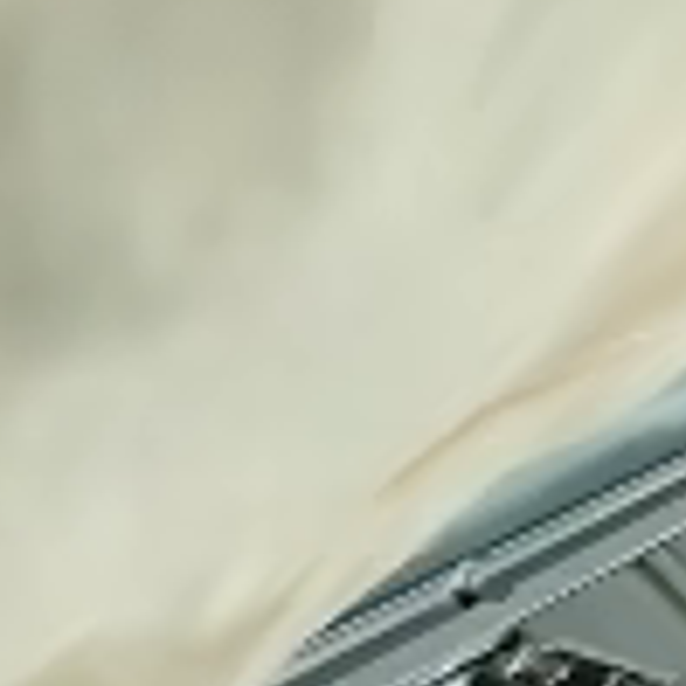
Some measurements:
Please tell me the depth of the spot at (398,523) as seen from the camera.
9.6 inches
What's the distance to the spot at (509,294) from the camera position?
8.6 inches
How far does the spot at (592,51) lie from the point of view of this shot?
7.3 inches
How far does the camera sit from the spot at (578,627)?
12.3 inches
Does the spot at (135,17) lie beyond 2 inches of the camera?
yep
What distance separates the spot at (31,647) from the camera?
7.8 inches
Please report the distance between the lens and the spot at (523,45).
6.9 inches
